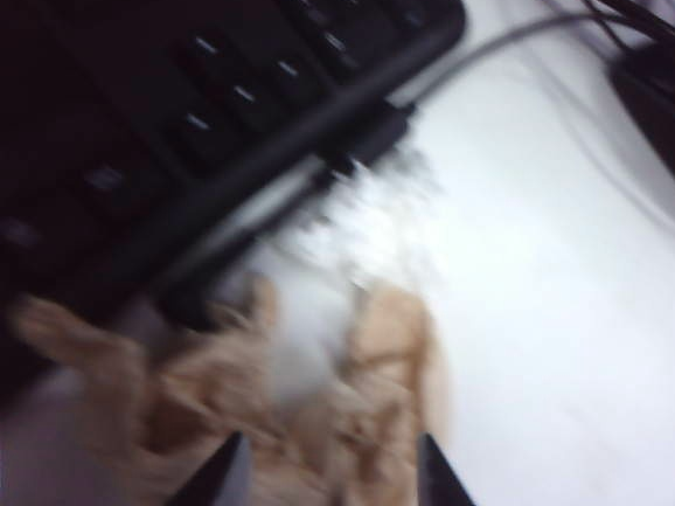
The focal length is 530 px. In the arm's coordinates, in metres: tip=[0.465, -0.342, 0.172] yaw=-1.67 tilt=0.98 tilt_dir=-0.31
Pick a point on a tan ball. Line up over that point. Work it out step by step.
Tan ball: at (352, 402)
Going straight down, the gripper lands at: (284, 451)
Offset right in the image: about 0.019 m
Offset up in the image: about 0.015 m
Image right, in the arm's axes = (cos(yaw), sin(yaw)) = (cos(-1.67), sin(-1.67)) = (-0.099, -0.995)
Image up, in the arm's axes = (-sin(yaw), cos(yaw)) = (0.995, -0.099)
Move = offset right * image right + offset up * image up = 0.019 * (-0.099, -0.995) + 0.015 * (0.995, -0.099) = (0.013, -0.020) m
Goal = tip + move = (0.465, -0.342) + (0.013, -0.020) = (0.478, -0.362) m
Length of the move = sqrt(0.013^2 + (-0.020)^2) = 0.024 m
Already lined up (within 0.02 m)? 0.024 >= 0.02, so no
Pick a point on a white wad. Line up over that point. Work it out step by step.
White wad: at (368, 214)
Going straight down, the gripper lands at: (284, 451)
Offset right in the image: about 0.018 m
Offset up in the image: about 0.071 m
Image right, in the arm's axes = (cos(yaw), sin(yaw)) = (cos(-1.67), sin(-1.67)) = (-0.099, -0.995)
Image up, in the arm's axes = (-sin(yaw), cos(yaw)) = (0.995, -0.099)
Move = offset right * image right + offset up * image up = 0.018 * (-0.099, -0.995) + 0.071 * (0.995, -0.099) = (0.069, -0.025) m
Goal = tip + move = (0.465, -0.342) + (0.069, -0.025) = (0.534, -0.367) m
Length of the move = sqrt(0.069^2 + (-0.025)^2) = 0.073 m
Already lined up (within 0.02 m)? 0.073 >= 0.02, so no
